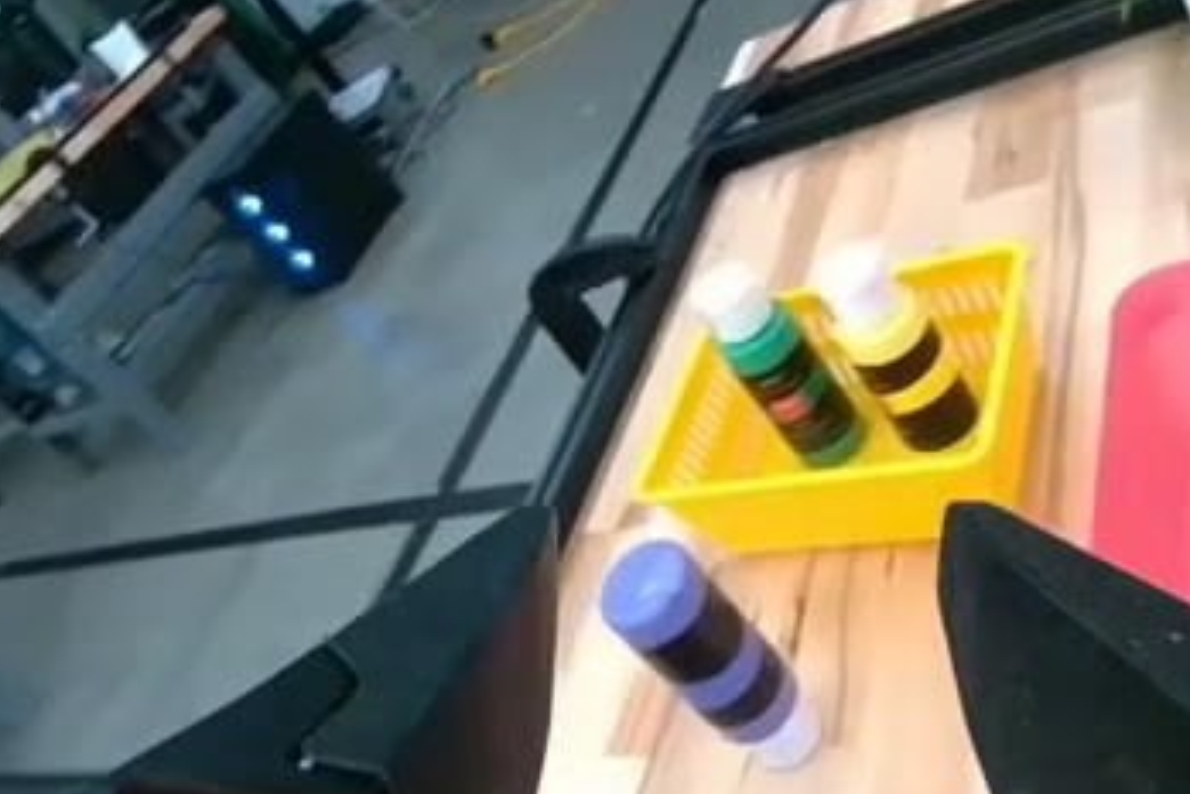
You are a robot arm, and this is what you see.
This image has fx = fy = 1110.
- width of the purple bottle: 31 mm.
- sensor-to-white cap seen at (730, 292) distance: 442 mm.
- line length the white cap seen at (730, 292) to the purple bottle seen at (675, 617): 149 mm.
